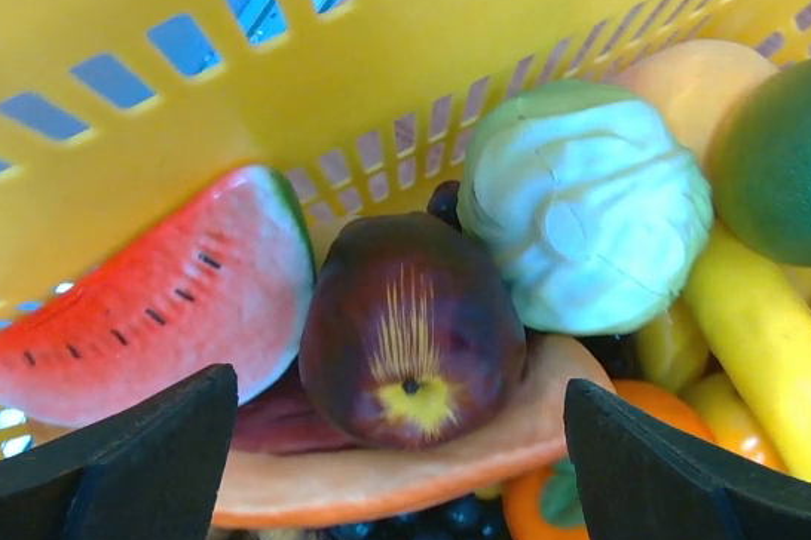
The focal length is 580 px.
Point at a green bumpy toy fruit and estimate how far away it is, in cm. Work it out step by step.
Pixel: (789, 150)
Edges: (787, 68), (787, 263)
Apparent span = 263 - 68 = 195 px
True span ~ 6.8 cm
Distance = focal length * true span / apparent span = 580 * 6.8 / 195 = 20.2 cm
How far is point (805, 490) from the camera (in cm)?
8.1
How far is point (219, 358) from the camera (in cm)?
21.7
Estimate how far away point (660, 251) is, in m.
0.180
